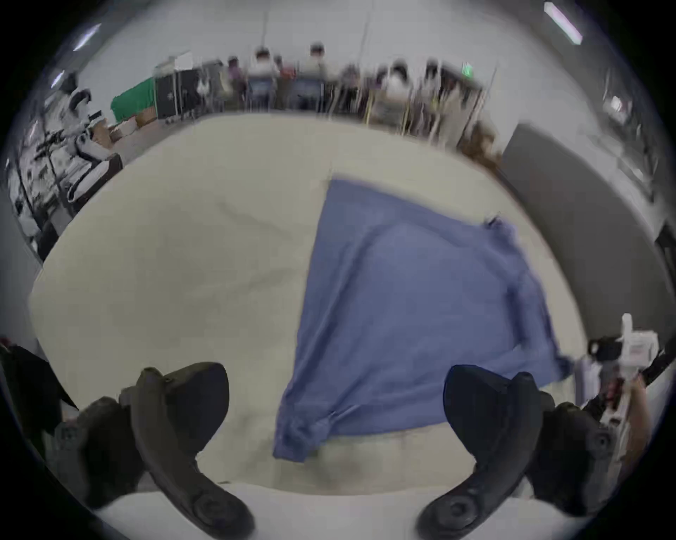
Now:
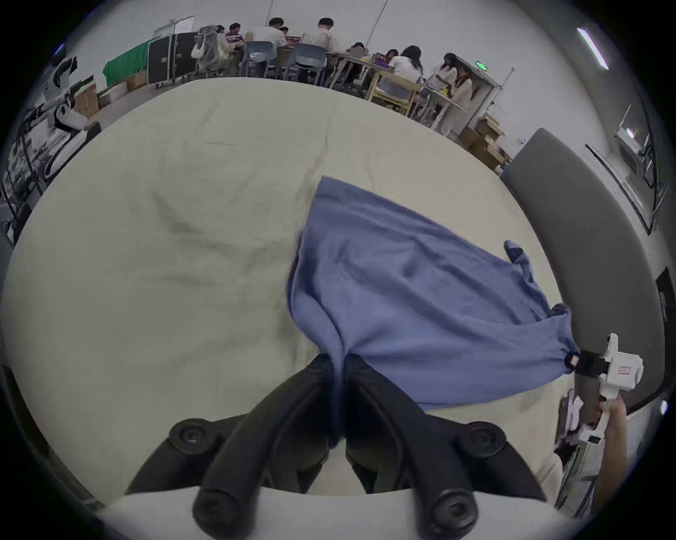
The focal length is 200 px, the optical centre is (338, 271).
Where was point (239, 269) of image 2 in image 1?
[286, 235]
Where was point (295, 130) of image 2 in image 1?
[309, 156]
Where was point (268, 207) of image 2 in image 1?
[299, 204]
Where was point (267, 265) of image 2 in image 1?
[303, 233]
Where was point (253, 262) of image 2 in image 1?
[294, 232]
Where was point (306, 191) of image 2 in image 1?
[322, 195]
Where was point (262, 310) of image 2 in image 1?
[301, 255]
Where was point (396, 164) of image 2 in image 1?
[386, 175]
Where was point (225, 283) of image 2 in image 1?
[277, 242]
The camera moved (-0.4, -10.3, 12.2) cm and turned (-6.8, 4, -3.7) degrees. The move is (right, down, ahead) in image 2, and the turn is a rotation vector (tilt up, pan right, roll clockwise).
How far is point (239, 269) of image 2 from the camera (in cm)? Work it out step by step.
Match in image 1: (286, 235)
Lens distortion: too large to triangulate
Estimated depth ≈ 19.0 cm
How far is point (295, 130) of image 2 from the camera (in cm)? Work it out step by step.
Match in image 1: (309, 156)
Lens distortion: too large to triangulate
Estimated depth ≈ 36.7 cm
